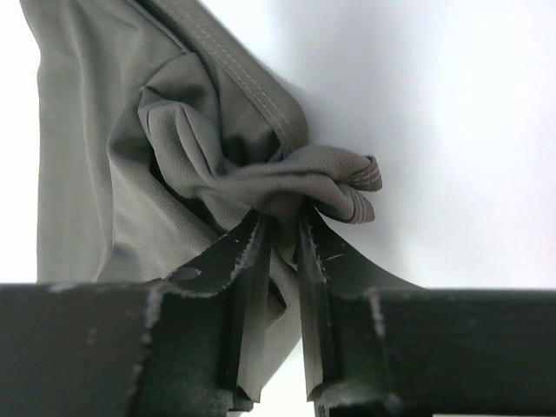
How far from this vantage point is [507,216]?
0.135m

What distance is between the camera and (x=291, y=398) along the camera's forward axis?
7.99 inches

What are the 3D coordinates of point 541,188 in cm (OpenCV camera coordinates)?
(10.3, -0.8, 12.8)

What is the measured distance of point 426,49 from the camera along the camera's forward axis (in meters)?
0.135

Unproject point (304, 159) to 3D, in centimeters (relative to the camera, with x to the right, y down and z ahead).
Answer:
(1.0, -1.9, 12.9)

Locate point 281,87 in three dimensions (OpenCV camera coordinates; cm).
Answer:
(0.1, -5.7, 15.8)

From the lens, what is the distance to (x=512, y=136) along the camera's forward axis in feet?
0.421

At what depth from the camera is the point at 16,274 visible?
30.6 centimetres

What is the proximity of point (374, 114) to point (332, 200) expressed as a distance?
0.049m

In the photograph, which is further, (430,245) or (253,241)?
(430,245)

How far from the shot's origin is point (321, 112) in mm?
160

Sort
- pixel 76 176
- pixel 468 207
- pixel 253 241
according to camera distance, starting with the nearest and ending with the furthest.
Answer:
1. pixel 253 241
2. pixel 468 207
3. pixel 76 176

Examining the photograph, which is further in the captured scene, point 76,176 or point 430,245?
point 76,176

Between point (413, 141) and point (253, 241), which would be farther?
point (413, 141)

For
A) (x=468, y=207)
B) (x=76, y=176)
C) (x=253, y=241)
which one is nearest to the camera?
(x=253, y=241)

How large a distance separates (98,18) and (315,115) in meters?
0.136

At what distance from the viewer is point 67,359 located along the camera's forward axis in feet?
0.110

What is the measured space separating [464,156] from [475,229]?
0.032 metres

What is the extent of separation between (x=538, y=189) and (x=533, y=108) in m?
0.031

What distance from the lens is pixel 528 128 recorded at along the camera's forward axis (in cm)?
12.6

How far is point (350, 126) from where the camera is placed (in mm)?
155

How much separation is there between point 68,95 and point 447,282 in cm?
25.1

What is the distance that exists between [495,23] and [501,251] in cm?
9.0
